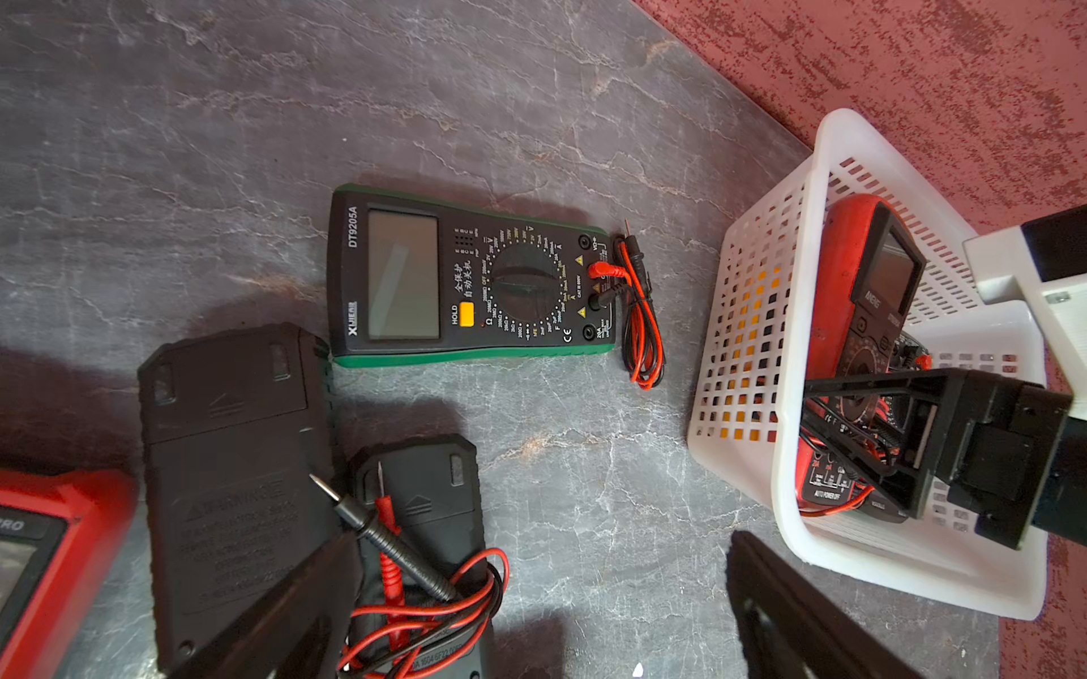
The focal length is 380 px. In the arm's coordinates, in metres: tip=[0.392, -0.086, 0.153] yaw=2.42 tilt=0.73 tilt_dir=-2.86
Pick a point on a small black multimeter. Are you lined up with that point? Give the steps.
Small black multimeter: pixel (423, 505)
Going straight down, the gripper lands at: (446, 471)
Offset right in the image ~ -0.012 m
Offset up in the image ~ -0.014 m
Image right, in the arm's axes = (cos(yaw), sin(yaw)) = (cos(2.42), sin(2.42)) = (-0.751, 0.661)
Image up, in the arm's axes = (-sin(yaw), cos(yaw)) = (-0.661, -0.751)
Move = offset right * image right + offset up * image up = -0.012 * (-0.751, 0.661) + (-0.014) * (-0.661, -0.751) = (0.018, 0.003) m
New position = tip + move = (0.392, -0.086) + (0.018, 0.003) = (0.410, -0.083) m
Distance to move = sqrt(0.018**2 + 0.003**2) = 0.018 m
Lined up (within 0.02 m)? 0.018 < 0.02, so yes
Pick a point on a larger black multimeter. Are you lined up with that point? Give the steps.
Larger black multimeter: pixel (230, 470)
Going straight down, the gripper lands at: (446, 471)
Offset right in the image ~ -0.085 m
Offset up in the image ~ 0.009 m
Image right, in the arm's axes = (cos(yaw), sin(yaw)) = (cos(2.42), sin(2.42)) = (-0.751, 0.661)
Image up, in the arm's axes = (-sin(yaw), cos(yaw)) = (-0.661, -0.751)
Move = offset right * image right + offset up * image up = -0.085 * (-0.751, 0.661) + 0.009 * (-0.661, -0.751) = (0.058, -0.063) m
New position = tip + move = (0.392, -0.086) + (0.058, -0.063) = (0.450, -0.149) m
Distance to move = sqrt(0.058**2 + (-0.063)**2) = 0.086 m
Lined up (within 0.02 m)? 0.086 >= 0.02, so no
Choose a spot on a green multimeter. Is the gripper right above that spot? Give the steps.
Green multimeter: pixel (470, 276)
Going straight down, the gripper lands at: (446, 471)
Offset right in the image ~ 0.010 m
Offset up in the image ~ 0.096 m
Image right, in the arm's axes = (cos(yaw), sin(yaw)) = (cos(2.42), sin(2.42)) = (-0.751, 0.661)
Image up, in the arm's axes = (-sin(yaw), cos(yaw)) = (-0.661, -0.751)
Move = offset right * image right + offset up * image up = 0.010 * (-0.751, 0.661) + 0.096 * (-0.661, -0.751) = (-0.071, -0.065) m
New position = tip + move = (0.392, -0.086) + (-0.071, -0.065) = (0.321, -0.151) m
Distance to move = sqrt((-0.071)**2 + (-0.065)**2) = 0.096 m
Lined up (within 0.02 m)? 0.096 >= 0.02, so no
